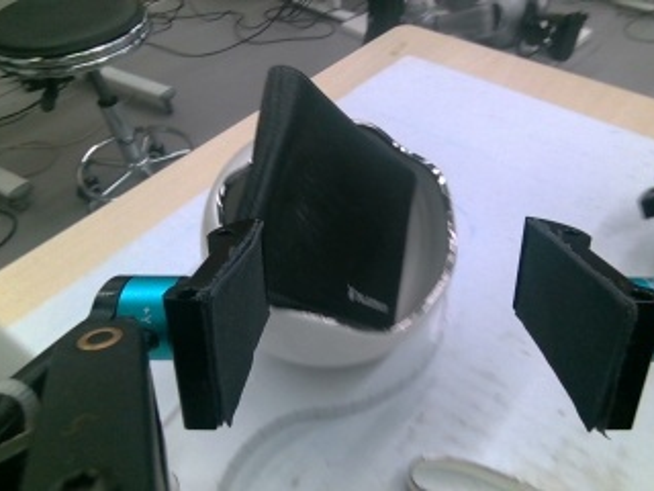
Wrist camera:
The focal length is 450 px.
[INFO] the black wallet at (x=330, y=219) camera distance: 20.4 cm
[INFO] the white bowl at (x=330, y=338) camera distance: 19.9 cm
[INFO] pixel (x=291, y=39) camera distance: 191.5 cm
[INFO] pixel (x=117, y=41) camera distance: 89.1 cm
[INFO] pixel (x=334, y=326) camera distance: 18.9 cm
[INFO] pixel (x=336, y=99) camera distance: 48.3 cm
